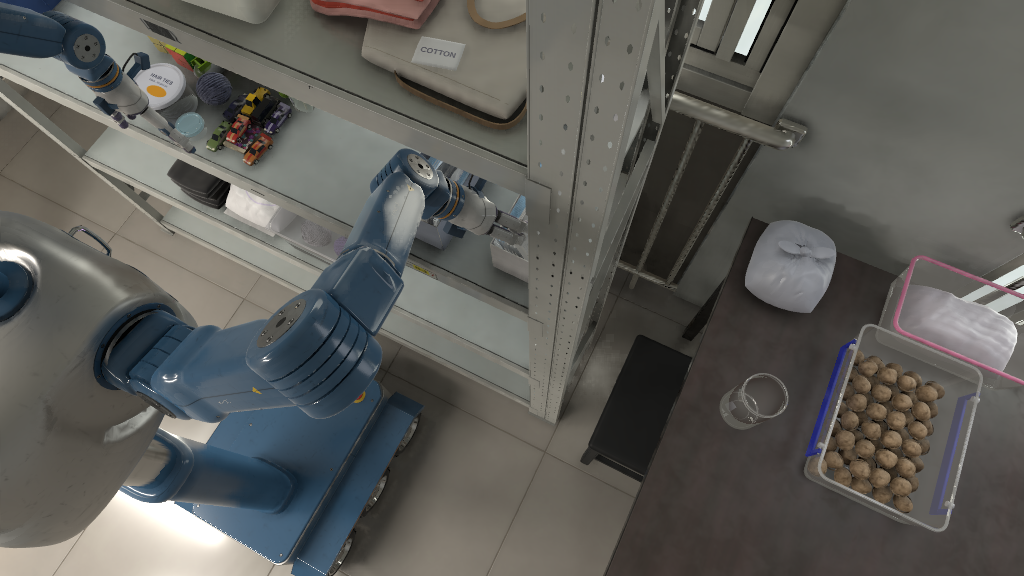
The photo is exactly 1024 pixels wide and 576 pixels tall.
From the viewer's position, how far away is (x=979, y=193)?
117.8 centimetres

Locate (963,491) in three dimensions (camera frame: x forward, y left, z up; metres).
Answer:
(1.233, -0.901, -0.406)

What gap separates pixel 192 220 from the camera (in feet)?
7.37

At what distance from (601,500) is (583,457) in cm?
19.0

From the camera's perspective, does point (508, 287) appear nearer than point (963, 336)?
Yes

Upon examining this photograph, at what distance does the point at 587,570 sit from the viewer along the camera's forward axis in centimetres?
188.2

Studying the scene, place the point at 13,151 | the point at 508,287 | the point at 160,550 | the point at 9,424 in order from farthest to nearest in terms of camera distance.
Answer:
the point at 13,151 > the point at 160,550 > the point at 508,287 > the point at 9,424

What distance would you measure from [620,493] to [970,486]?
0.96 m

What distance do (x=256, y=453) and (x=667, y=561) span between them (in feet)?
3.88

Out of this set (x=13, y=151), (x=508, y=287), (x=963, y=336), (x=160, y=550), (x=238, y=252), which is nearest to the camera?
(x=508, y=287)

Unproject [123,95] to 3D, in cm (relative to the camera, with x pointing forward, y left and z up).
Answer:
(103.0, 64.8, 32.1)

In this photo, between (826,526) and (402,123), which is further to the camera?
(826,526)

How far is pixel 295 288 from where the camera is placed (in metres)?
2.14

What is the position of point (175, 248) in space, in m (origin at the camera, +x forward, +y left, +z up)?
(2.319, 1.263, 0.148)

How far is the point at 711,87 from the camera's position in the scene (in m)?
1.30

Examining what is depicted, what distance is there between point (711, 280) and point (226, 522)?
159.5 centimetres

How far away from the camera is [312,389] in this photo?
559mm

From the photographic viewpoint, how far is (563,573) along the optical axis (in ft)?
6.17

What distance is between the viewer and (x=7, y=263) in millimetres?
776

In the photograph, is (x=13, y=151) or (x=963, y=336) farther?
(x=13, y=151)

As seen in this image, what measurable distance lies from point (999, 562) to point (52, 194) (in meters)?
3.13

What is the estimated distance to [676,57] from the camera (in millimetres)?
842

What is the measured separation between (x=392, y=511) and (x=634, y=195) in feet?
4.47
